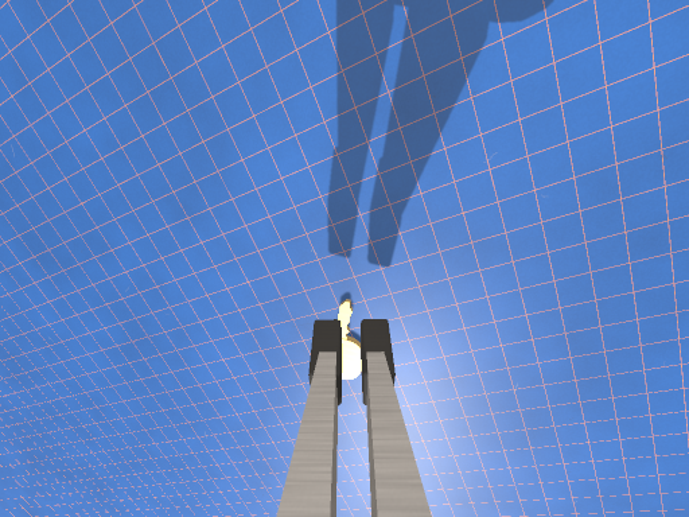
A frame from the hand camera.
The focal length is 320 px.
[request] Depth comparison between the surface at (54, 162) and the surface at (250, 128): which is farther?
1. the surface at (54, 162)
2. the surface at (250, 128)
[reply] 1
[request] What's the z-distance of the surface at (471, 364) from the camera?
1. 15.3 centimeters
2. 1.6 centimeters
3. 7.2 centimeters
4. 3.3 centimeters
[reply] 1
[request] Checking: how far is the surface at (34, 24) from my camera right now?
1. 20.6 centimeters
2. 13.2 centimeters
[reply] 2
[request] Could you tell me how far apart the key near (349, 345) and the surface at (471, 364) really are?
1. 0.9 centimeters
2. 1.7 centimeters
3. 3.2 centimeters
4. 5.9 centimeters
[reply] 4
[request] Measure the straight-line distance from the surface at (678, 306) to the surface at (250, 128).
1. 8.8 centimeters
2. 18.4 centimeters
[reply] 2
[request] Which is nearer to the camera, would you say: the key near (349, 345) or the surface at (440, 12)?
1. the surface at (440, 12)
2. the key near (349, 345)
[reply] 1
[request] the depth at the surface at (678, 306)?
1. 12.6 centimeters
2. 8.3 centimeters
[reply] 1
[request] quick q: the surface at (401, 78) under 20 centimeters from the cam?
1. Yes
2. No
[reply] 1
